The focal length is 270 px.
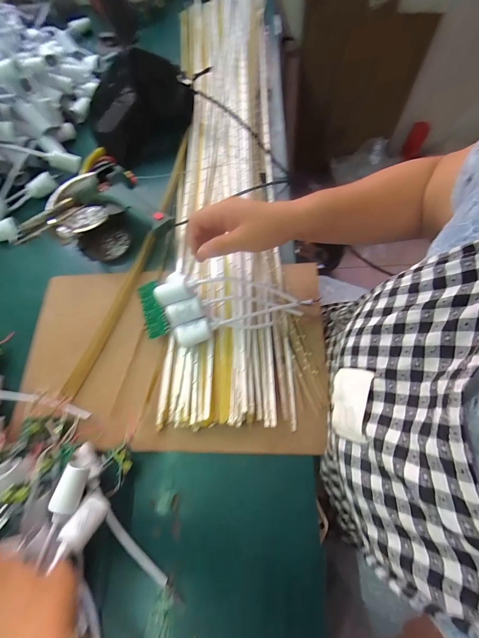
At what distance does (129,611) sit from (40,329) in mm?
392

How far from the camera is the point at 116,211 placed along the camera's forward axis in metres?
0.414

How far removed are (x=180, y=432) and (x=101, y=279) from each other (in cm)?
28.3

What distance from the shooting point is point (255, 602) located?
39.5 cm

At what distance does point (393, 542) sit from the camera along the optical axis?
19.1cm

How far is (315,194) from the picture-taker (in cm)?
31.1

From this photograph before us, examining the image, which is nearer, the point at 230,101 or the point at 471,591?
the point at 471,591

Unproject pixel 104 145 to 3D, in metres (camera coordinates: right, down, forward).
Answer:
(-0.251, -0.324, 0.509)

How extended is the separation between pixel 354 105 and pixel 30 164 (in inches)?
46.83

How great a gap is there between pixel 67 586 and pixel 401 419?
319mm

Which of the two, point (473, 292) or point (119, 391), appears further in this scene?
point (119, 391)

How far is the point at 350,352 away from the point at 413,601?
167 mm

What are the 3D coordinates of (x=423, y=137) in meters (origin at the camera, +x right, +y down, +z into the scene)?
(0.683, -0.674, 1.011)

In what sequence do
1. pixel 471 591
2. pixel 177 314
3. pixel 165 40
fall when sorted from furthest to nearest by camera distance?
pixel 165 40 > pixel 177 314 > pixel 471 591

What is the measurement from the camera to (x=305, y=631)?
378 mm

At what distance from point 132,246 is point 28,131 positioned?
327mm

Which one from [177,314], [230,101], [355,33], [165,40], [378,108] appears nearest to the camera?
[177,314]

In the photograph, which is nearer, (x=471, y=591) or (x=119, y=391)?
(x=471, y=591)

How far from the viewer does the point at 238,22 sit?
1.808 ft

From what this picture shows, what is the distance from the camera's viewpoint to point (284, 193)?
46.9 cm

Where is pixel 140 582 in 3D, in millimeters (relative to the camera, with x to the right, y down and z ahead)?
(-128, 342, 353)

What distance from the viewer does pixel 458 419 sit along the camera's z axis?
0.498 feet

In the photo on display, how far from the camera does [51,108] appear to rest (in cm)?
52.1
